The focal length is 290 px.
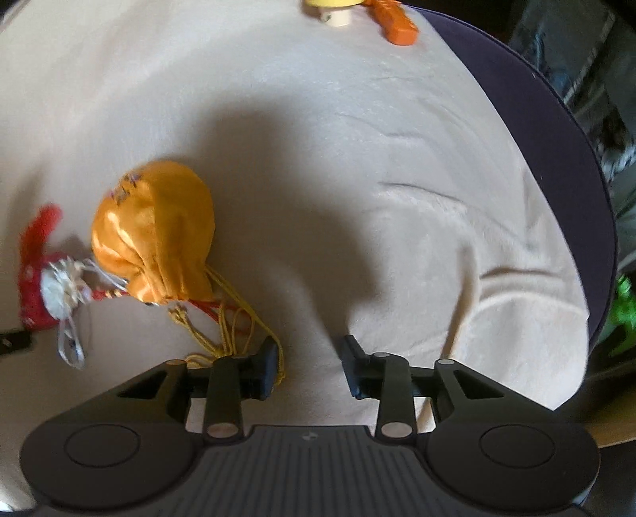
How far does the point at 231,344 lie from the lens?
0.512 feet

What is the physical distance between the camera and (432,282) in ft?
0.509

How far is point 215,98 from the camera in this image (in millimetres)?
198

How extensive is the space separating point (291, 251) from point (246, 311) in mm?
42

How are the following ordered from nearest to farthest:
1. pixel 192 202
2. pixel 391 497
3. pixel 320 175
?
1. pixel 391 497
2. pixel 192 202
3. pixel 320 175

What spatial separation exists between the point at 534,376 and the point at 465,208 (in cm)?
11.8

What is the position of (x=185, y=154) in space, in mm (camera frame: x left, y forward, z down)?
(88, 185, -91)

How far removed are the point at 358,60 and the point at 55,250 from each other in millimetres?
301

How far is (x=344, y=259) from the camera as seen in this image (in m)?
0.162

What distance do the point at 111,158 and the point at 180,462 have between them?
243 mm

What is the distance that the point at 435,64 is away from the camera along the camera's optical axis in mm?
196

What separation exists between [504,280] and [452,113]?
13.2 centimetres

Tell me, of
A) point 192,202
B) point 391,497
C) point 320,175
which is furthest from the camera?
point 320,175

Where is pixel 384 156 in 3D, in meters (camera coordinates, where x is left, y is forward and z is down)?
(-0.049, 0.175, -0.080)

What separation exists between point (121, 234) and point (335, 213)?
117mm

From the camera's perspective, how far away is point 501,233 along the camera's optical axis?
156mm

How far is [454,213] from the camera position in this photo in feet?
0.534

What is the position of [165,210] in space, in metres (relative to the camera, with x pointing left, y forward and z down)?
(0.068, 0.127, -0.034)

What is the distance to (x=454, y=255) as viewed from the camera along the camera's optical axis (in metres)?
0.157

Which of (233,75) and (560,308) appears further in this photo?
(233,75)

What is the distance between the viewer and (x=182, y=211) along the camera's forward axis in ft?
0.438

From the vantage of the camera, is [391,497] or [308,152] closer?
[391,497]

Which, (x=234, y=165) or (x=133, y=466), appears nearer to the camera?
(x=133, y=466)
